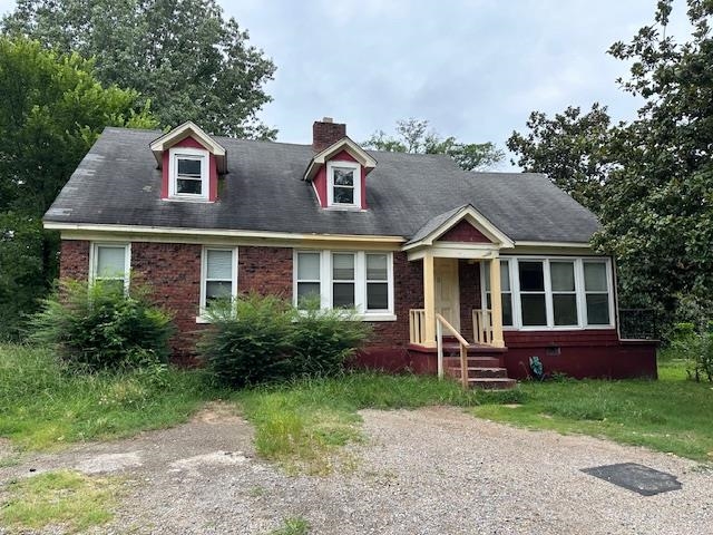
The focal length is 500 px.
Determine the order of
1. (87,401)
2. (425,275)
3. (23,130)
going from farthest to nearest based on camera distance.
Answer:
(23,130) > (425,275) > (87,401)

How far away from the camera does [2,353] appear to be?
9711 millimetres

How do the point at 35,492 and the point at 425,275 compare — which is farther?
the point at 425,275

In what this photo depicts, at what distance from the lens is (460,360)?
10484 millimetres

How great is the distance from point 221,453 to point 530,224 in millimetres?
10444

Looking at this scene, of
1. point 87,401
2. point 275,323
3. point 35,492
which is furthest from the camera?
point 275,323

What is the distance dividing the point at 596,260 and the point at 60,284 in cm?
1268

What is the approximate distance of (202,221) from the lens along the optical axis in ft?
36.7

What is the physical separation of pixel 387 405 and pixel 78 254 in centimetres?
719

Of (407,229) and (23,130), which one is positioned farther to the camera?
(23,130)

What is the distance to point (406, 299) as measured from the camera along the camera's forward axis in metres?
12.2

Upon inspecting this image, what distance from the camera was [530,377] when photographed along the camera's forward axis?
1222 cm

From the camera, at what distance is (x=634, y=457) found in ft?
19.0

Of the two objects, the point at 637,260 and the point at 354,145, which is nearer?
the point at 637,260

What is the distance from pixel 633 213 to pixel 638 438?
419 cm

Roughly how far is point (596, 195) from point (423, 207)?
13.8ft

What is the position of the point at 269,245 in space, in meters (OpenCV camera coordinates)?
(-2.03, -0.50, 11.61)

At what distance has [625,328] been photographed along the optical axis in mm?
13359

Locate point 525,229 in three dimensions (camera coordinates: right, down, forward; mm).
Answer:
(4424, -1007, 13125)

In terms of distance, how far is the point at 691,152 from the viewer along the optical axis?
900 centimetres

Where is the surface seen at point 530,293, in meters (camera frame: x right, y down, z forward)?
(4.47, 0.67, 12.85)

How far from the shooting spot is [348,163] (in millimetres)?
12984

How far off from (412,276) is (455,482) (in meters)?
7.75
